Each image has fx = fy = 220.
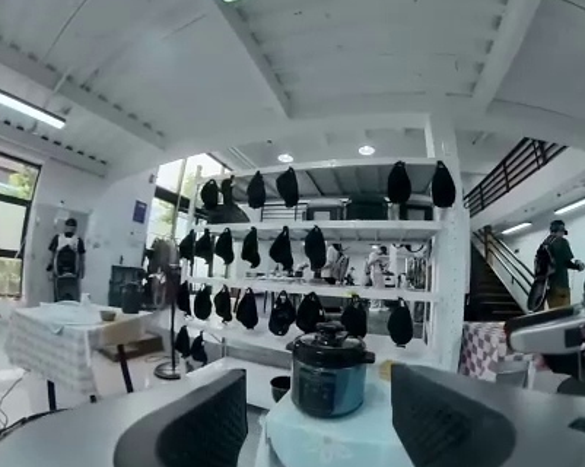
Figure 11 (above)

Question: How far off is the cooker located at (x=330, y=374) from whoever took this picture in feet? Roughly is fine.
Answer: 2ft

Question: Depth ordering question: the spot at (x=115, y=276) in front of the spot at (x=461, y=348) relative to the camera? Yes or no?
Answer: no

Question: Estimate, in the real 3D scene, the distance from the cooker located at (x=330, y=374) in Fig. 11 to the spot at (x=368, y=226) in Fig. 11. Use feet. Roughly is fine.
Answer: 3ft

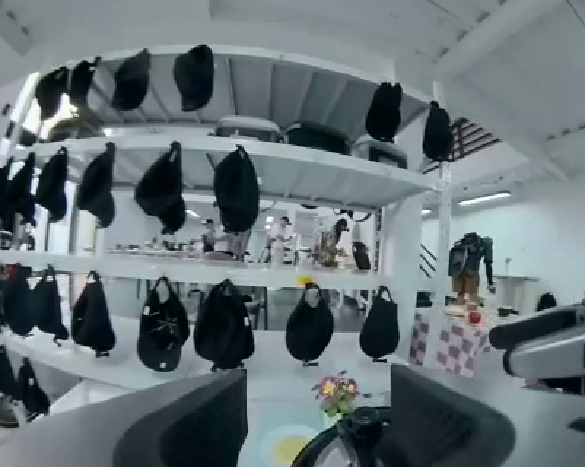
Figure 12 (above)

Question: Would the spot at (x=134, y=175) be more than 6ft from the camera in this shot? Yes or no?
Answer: no

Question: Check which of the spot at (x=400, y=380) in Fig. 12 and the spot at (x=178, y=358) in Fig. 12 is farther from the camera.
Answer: the spot at (x=178, y=358) in Fig. 12

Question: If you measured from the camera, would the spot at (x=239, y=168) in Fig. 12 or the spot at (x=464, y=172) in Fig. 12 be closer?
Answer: the spot at (x=239, y=168) in Fig. 12

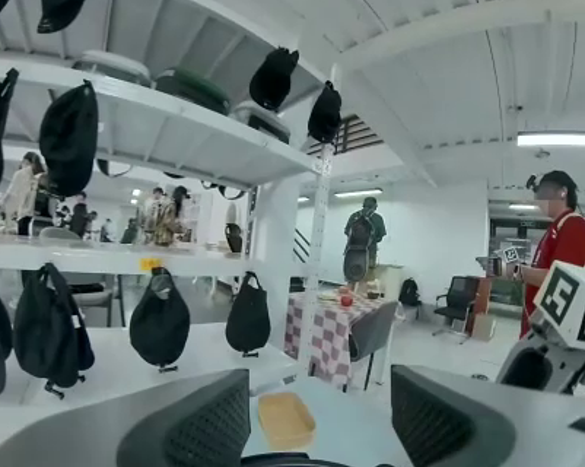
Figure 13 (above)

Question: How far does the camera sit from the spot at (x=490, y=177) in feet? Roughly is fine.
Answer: 10ft

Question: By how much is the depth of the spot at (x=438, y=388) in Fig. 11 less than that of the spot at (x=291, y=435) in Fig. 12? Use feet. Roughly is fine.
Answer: 1ft

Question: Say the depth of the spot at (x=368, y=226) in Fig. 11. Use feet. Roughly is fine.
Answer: 4ft

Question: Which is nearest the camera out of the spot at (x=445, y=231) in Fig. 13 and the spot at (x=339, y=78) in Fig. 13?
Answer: the spot at (x=339, y=78) in Fig. 13

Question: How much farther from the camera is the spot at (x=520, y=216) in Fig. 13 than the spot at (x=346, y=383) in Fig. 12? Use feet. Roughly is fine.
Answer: 9ft

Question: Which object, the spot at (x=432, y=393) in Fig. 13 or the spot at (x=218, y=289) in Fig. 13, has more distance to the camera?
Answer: the spot at (x=218, y=289) in Fig. 13

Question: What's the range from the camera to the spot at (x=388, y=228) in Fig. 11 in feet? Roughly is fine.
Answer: 4ft

